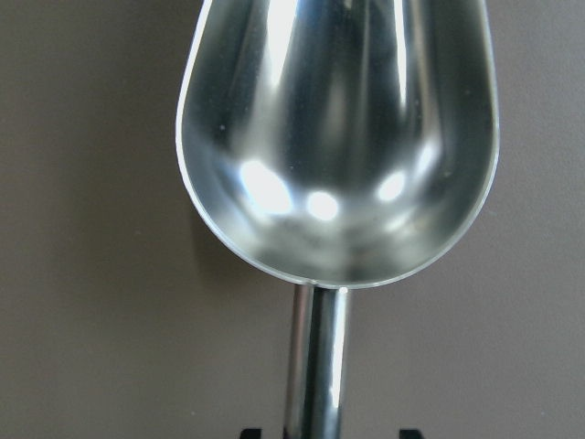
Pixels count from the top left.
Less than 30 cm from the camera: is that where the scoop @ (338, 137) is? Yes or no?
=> Yes.
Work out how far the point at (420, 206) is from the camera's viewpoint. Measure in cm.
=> ~12.7 cm.
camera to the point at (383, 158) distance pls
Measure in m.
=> ~0.131 m.
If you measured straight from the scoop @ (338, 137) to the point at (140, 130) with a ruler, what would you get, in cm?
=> ~8.3 cm.
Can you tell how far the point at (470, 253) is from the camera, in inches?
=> ~6.9 in.
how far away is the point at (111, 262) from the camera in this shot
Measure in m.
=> ~0.174 m.
